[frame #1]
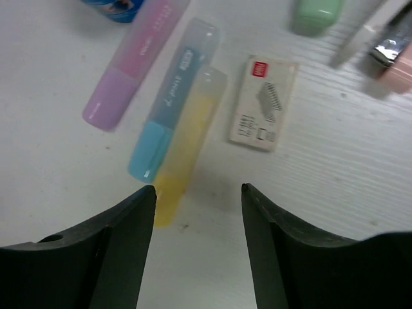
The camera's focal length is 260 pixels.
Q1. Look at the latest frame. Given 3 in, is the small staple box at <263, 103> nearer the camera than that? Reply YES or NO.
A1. NO

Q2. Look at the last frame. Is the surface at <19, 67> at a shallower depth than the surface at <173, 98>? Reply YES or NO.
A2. NO

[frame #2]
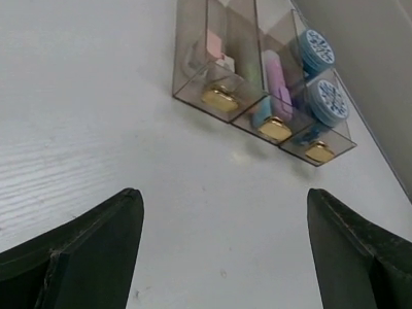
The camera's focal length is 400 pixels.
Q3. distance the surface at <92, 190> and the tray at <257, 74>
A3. Just about 9.1 in.

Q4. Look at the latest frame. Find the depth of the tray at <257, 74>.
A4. 17.9 in.

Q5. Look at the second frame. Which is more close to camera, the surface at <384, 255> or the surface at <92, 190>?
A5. It looks like the surface at <384, 255> is nearer.

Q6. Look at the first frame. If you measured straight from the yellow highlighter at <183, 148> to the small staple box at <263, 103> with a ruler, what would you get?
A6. Looks like 2.4 in.

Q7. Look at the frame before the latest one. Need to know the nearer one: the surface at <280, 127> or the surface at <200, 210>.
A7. the surface at <280, 127>

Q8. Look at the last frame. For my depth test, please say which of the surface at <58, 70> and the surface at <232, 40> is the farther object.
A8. The surface at <232, 40> sits farther back.

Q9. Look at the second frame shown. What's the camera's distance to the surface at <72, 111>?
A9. 13.6 in from the camera.

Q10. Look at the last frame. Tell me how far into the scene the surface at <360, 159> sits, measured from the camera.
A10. I'd estimate 25.4 in.

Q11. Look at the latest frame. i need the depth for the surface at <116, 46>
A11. About 16.3 in from the camera.

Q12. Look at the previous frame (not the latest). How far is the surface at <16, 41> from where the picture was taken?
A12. Close to 8.5 in.

